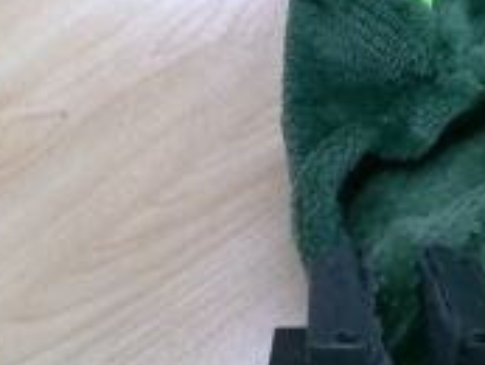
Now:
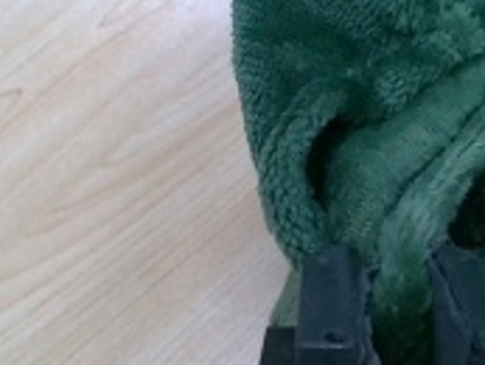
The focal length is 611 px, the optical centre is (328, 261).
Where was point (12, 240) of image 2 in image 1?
[53, 276]
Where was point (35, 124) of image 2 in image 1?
[81, 152]
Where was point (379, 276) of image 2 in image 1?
moved
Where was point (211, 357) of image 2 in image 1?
out of view
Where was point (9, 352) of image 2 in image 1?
out of view
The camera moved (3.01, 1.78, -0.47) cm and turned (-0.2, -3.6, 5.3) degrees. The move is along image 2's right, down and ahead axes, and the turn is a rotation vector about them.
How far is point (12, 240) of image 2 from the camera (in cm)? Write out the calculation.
Same point in image 1: (53, 276)
Lens distortion: small
Corrected for the turn = (53, 276) rotated by (0.2, 3.6, -5.3) degrees = (100, 296)
Shift in x = 100 - 12 = 88 px
Pixels from centre = 100 - 328 = -228 px
Depth = (focal length * move right - pixels from centre * move ahead) / shift = (611 * 3.01 - (-228) * (-0.47)) / 88 = (1839.11 - 107.16) / 88 = 1731.95 / 88 = 19.7 cm
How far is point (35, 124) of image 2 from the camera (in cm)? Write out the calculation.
Same point in image 1: (81, 152)
Lens distortion: small
Corrected for the turn = (81, 152) rotated by (0.2, 3.6, -5.3) degrees = (116, 173)
Shift in x = 116 - 35 = 81 px
Pixels from centre = 116 - 328 = -212 px
Depth = (focal length * move right - pixels from centre * move ahead) / shift = (611 * 3.01 - (-212) * (-0.47)) / 81 = (1839.11 - 99.64) / 81 = 1739.47 / 81 = 21.5 cm
